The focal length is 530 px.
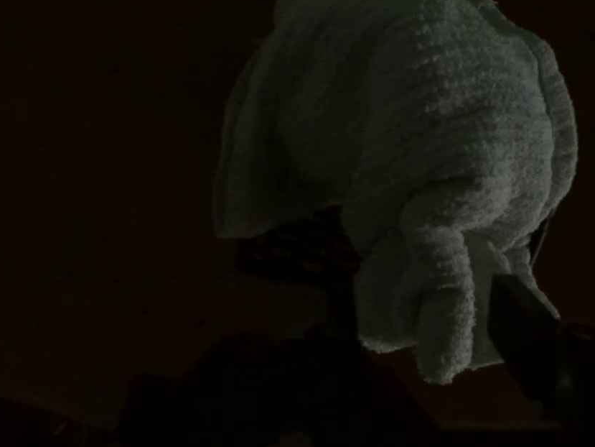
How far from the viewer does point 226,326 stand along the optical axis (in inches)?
16.75

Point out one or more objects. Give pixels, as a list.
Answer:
- towel [434,108]
- box [296,249]

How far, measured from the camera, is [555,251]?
36.8 cm

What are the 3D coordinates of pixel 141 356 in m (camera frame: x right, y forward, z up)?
(-0.130, 0.447, -0.111)

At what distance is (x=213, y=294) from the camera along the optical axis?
0.412 m

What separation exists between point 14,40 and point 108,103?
6.4cm

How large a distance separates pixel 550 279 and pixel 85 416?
413 mm

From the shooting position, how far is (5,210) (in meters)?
0.394

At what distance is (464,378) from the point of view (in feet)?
1.397

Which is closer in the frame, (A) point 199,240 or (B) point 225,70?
(B) point 225,70

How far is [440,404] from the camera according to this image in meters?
0.439

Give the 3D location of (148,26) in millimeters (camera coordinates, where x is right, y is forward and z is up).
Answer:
(-90, 327, 119)

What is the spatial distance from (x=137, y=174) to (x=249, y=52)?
116 mm

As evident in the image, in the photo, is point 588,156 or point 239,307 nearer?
point 588,156

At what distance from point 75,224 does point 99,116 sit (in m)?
0.087

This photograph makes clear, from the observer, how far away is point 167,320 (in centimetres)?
42.8

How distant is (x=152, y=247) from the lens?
0.398 metres

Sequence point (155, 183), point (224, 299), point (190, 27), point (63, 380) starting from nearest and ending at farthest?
point (190, 27) → point (155, 183) → point (224, 299) → point (63, 380)
